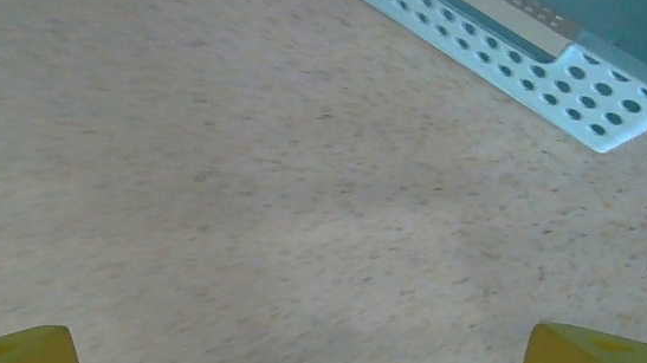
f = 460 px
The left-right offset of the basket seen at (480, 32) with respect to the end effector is 4.0 inches to the right.
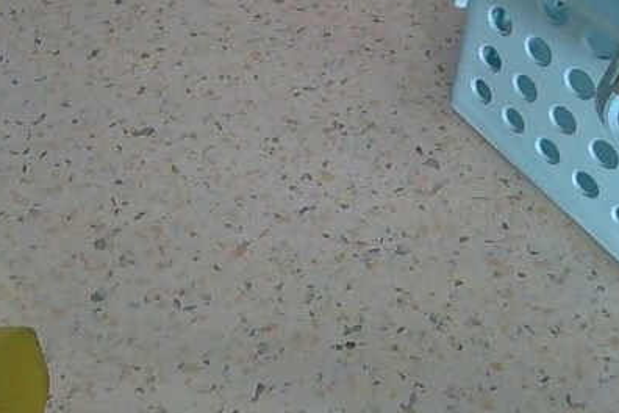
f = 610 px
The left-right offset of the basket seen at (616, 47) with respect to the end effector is 2.5 inches to the right.
